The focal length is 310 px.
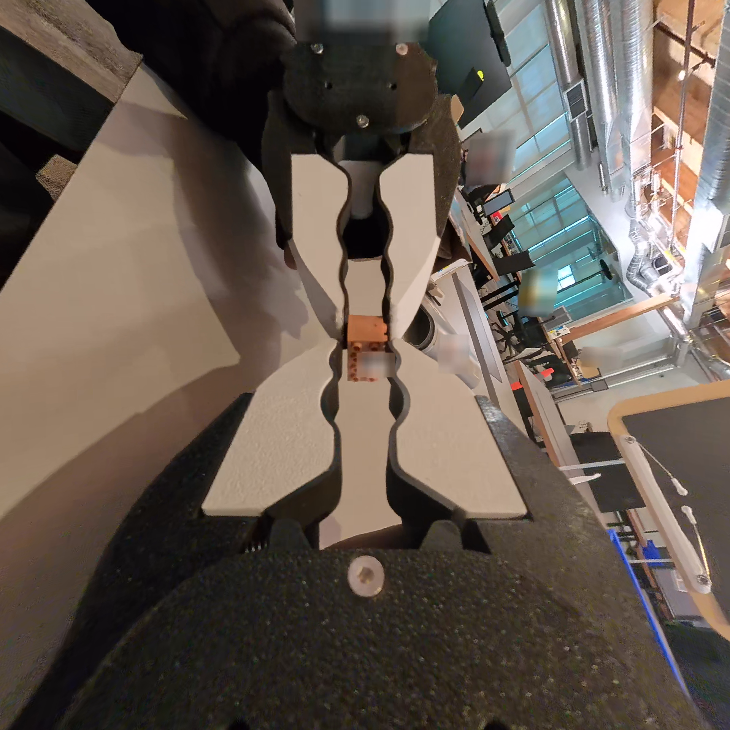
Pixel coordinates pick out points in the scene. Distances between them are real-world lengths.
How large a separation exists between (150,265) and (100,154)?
0.219 feet

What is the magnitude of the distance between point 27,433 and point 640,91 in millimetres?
6670

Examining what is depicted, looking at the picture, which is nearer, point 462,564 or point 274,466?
point 462,564

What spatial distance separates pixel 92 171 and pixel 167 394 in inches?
4.85

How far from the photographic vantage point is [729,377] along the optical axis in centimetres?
498.5

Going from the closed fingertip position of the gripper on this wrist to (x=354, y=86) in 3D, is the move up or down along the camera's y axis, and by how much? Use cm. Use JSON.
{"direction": "up", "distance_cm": 12.0}

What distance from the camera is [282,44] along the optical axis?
8.11 inches

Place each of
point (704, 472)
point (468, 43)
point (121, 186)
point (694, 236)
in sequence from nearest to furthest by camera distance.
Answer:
1. point (121, 186)
2. point (704, 472)
3. point (694, 236)
4. point (468, 43)

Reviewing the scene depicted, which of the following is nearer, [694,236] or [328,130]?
[328,130]

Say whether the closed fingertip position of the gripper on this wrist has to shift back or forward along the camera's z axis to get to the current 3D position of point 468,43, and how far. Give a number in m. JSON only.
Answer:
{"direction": "forward", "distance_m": 4.487}

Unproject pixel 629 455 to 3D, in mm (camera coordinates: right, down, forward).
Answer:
(430, 146, 497)

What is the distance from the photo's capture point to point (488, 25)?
4.498 meters

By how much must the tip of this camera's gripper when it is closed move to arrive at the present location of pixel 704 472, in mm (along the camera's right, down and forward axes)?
(508, 170, 314)

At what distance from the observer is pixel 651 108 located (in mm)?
4319

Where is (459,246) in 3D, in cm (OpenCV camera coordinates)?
(16.8, -21.2, 54.6)

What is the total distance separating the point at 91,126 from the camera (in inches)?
10.93

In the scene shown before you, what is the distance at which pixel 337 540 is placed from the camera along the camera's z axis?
18.4 cm

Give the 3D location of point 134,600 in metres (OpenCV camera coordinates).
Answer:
(-0.037, 0.038, 0.050)

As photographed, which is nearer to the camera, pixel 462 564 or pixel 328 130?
pixel 462 564

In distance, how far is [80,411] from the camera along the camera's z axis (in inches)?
4.62

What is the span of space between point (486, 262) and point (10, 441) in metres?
2.845

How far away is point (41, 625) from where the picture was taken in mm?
91

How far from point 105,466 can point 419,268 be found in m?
0.152

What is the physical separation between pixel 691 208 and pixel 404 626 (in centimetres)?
696.1

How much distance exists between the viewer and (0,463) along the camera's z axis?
9.8 cm

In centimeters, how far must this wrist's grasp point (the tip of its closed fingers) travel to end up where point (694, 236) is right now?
562.1

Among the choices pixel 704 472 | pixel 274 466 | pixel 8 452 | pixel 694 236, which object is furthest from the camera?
pixel 694 236
